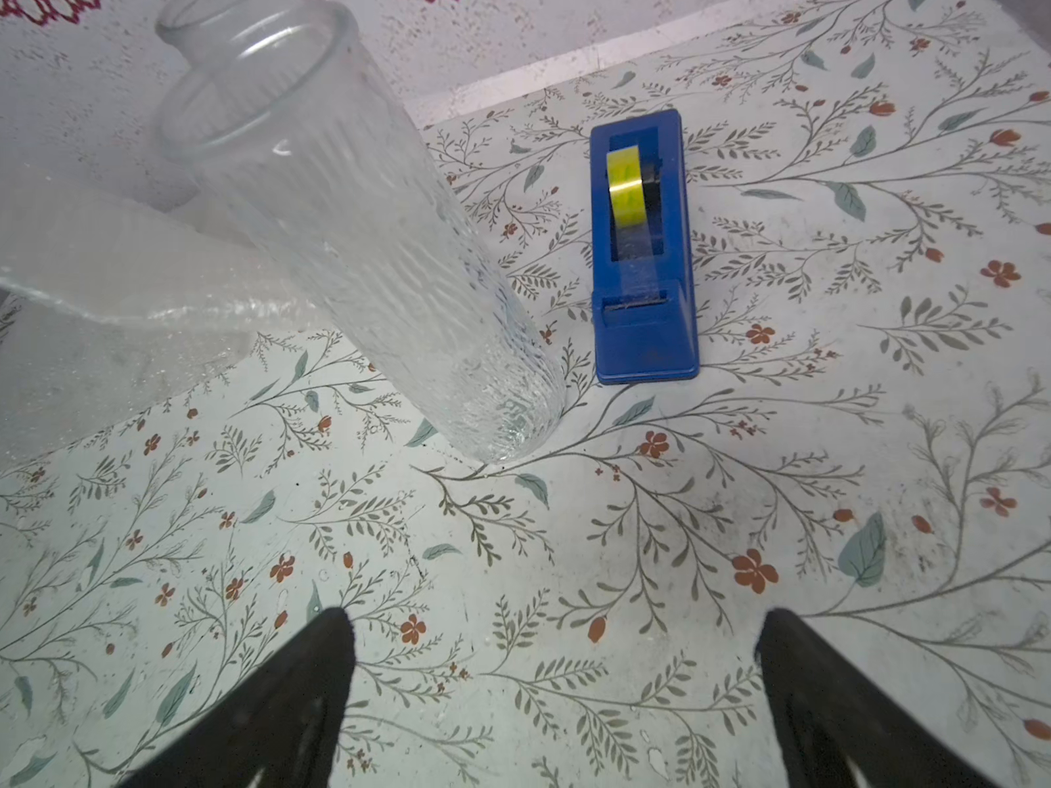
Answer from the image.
the blue tape dispenser at (644, 277)_width: 2 in.
the blue tape dispenser at (644, 277) real-world length: 6 in.
